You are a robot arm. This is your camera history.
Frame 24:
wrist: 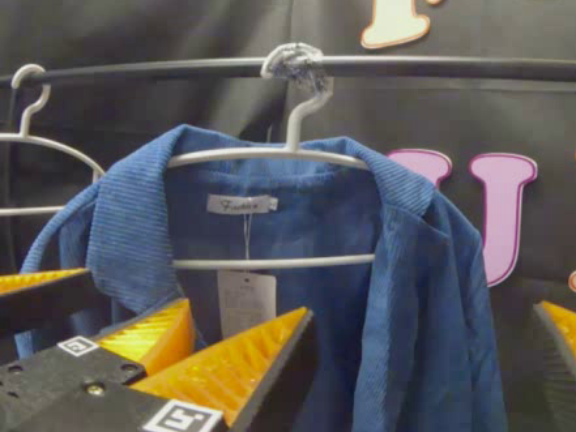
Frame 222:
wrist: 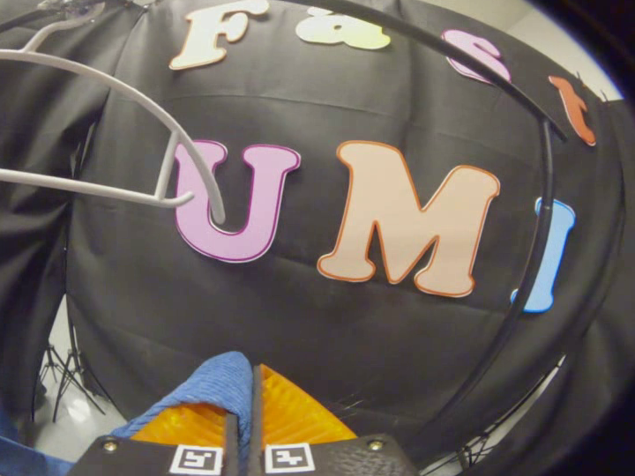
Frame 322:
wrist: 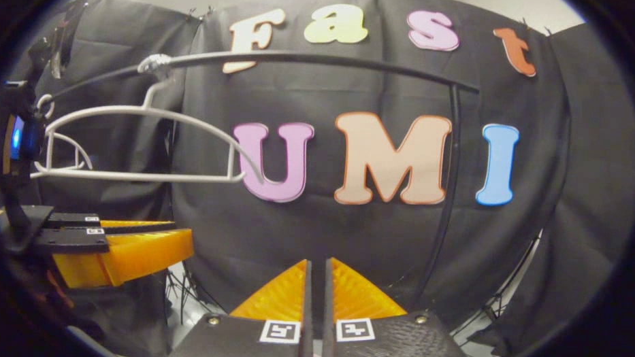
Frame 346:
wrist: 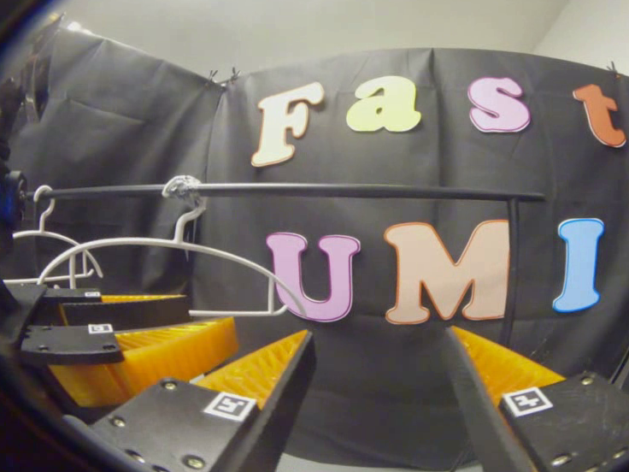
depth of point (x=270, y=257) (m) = 0.828
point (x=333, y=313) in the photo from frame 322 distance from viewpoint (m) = 0.078
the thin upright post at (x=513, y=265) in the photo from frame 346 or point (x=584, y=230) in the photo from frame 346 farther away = point (x=584, y=230) in the photo from frame 346
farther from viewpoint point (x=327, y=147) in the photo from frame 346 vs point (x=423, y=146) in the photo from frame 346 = point (x=327, y=147) in the photo from frame 346
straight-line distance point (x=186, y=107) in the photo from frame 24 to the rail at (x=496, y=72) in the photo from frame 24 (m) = 0.680
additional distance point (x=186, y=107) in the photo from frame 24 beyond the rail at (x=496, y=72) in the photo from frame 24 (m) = 0.560
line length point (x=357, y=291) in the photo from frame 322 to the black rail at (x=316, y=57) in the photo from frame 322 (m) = 0.281
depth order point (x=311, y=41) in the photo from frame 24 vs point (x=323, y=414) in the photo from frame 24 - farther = point (x=311, y=41) in the photo from frame 24
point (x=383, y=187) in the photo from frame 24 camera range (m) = 0.325
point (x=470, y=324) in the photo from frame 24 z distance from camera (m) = 0.386
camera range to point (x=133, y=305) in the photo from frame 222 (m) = 0.573
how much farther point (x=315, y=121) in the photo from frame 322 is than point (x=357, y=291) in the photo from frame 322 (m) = 0.542
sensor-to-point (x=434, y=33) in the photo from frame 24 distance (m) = 0.728
